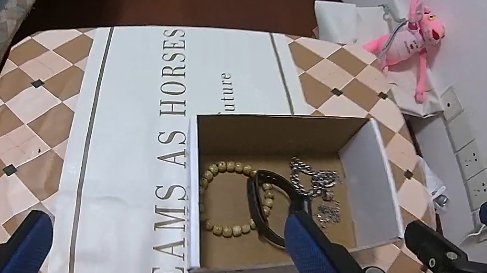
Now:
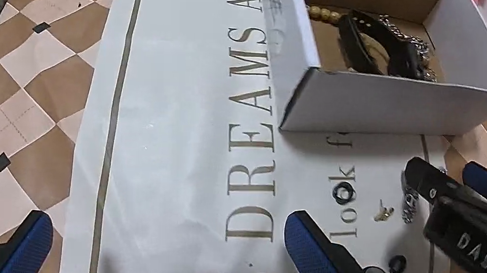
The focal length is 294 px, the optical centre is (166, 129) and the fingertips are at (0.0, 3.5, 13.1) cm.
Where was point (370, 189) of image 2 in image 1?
out of view
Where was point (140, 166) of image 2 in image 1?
out of view
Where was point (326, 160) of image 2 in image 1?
out of view
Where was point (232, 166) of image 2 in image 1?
out of view
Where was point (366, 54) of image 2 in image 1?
[261, 215]
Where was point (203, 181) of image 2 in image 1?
out of view
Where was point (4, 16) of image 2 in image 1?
out of view
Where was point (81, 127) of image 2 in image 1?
[49, 265]
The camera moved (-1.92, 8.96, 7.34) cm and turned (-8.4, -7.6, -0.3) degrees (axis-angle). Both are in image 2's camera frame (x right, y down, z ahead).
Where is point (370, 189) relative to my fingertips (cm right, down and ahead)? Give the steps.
Match in image 1: out of view, so can't triangulate
Depth: about 15.0 cm
Right of the camera: about 12.9 cm
Down from the camera: about 3.8 cm
From the fingertips = (right, down, depth) - fingertips = (12.9, 3.8, 15.0) - (0.0, 3.5, 13.1) = (12.9, 0.3, 1.9) cm
Between the fingers? no
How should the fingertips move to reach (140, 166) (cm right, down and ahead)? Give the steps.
Match in image 1: out of view, so can't triangulate
Depth: about 17.5 cm
Right of the camera = (x - centre x) * depth / focal length = (140 - 166) * 17.5 / 294 = -1.5 cm
Down from the camera = (y - centre y) * depth / focal length = (166 - 129) * 17.5 / 294 = 2.2 cm
From the fingertips = (right, down, depth) - fingertips = (-1.5, 2.2, 17.5) - (0.0, 3.5, 13.1) = (-1.5, -1.3, 4.4) cm
Between the fingers? no
